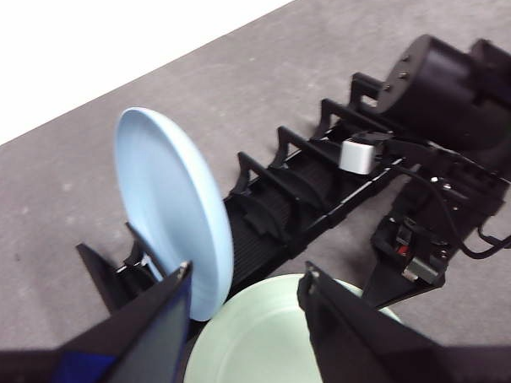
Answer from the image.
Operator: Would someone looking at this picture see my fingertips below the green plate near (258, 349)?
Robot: Nope.
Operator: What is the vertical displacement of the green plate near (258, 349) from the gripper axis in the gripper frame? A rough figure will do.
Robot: 8 inches down.
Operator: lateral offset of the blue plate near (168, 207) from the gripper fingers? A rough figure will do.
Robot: 3 inches left.
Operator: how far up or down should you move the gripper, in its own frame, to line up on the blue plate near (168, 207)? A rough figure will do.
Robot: 3 inches down.
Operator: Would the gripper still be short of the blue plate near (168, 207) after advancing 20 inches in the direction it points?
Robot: Nope.
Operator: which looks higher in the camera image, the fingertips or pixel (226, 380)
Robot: The fingertips.
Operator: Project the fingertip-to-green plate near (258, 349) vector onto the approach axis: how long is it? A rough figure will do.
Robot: ~7 inches.
